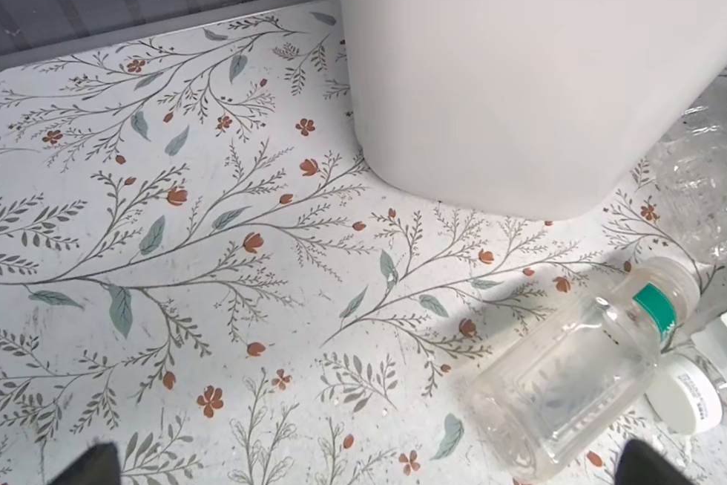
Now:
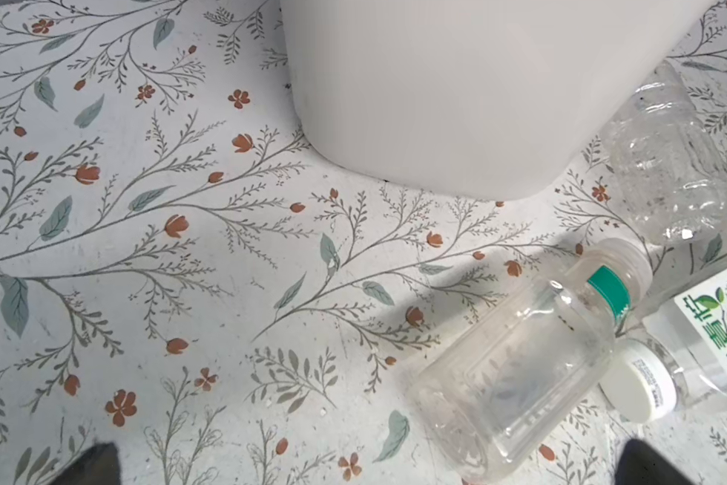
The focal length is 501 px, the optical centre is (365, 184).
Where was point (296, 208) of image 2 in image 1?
[358, 226]
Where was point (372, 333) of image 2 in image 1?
[428, 342]
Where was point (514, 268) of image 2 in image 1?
[563, 284]
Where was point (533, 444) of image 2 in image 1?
[579, 449]
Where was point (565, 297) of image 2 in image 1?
[611, 313]
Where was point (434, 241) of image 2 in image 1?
[485, 258]
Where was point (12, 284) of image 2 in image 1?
[118, 292]
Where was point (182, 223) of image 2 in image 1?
[258, 240]
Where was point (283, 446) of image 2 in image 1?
[349, 441]
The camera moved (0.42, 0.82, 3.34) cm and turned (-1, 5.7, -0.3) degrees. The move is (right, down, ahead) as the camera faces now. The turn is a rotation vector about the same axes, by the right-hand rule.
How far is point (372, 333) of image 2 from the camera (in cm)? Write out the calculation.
In image 1: (428, 342)
Lens distortion: small, but non-square pixels can throw off triangulation
Depth ~ 30.9 cm
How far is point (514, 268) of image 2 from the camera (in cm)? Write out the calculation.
In image 1: (563, 284)
Lens distortion: small
Without the rotation = (563, 284) rotated by (1, -5.7, 0.3) degrees = (506, 273)
Disparity in x = 506 - 514 = -8 px, too small to triangulate
Depth ~ 34.1 cm
